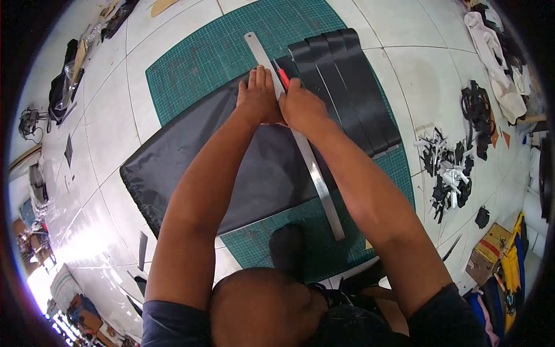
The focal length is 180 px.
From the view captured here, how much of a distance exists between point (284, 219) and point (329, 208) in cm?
12.2

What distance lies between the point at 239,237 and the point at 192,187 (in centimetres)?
33.3

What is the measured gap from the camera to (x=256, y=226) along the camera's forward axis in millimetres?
478

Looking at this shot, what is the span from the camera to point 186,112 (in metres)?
0.40

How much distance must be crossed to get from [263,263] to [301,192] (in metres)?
0.26

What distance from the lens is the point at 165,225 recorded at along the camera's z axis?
173 mm

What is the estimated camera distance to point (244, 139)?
270 mm

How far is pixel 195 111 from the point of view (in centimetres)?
39.7

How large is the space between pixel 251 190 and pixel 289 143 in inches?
5.90

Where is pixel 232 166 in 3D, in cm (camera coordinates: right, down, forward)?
(-7.1, -1.7, 25.1)

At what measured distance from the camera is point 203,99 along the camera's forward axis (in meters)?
0.39

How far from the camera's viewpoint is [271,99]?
0.34 meters

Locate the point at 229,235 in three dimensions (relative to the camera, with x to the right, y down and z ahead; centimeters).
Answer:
(-15.5, 17.1, 49.2)

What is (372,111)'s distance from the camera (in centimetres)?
39.0

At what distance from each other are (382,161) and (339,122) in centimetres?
16.2

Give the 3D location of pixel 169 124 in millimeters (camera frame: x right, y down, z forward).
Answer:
(-307, -146, 403)

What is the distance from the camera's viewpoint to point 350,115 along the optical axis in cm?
39.5

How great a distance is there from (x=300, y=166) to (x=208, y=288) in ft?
1.10
